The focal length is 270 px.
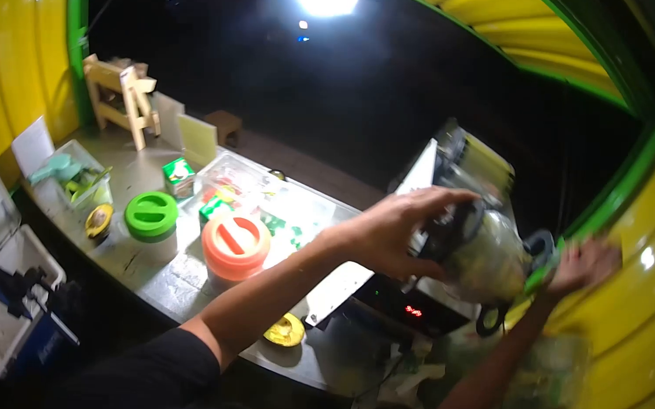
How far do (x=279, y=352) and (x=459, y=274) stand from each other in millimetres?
472

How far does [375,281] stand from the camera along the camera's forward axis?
16.39 inches

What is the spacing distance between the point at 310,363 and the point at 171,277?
1.343ft

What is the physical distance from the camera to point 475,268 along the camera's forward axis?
28.6 centimetres

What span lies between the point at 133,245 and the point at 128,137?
1.570 feet

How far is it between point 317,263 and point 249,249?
0.231 meters

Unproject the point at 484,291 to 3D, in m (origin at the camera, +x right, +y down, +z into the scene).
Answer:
(0.204, 0.111, 0.291)

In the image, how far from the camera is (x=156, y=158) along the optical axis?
825mm

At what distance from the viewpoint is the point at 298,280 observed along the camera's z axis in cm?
31.2

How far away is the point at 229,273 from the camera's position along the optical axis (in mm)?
470

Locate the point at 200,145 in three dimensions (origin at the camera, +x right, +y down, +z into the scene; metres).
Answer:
(-0.406, -0.190, 0.784)

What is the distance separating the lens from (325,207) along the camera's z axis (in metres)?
0.793

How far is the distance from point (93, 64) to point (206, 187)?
628mm

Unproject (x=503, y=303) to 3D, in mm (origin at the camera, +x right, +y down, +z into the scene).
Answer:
(240, 133, 291)

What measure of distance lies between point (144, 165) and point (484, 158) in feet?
3.244

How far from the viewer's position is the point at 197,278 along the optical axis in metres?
0.621

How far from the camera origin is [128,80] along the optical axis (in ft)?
1.864

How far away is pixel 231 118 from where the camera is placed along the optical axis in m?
2.212
